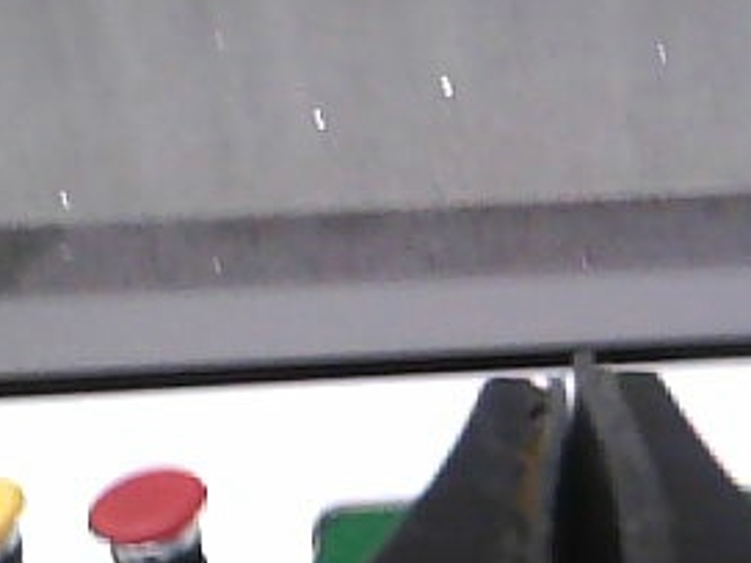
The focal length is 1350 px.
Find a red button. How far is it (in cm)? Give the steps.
Location: (147, 509)
Opposite edges: (95, 506), (202, 506)
Size in the image = 202 - 95 = 107 px
Physical size ~ 3.6 cm
Distance = focal length * physical size / size in the image = 1350 * 3.6 / 107 = 45.4 cm
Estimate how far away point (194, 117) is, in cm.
71.6
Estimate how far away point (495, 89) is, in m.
0.726
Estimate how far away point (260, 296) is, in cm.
63.0
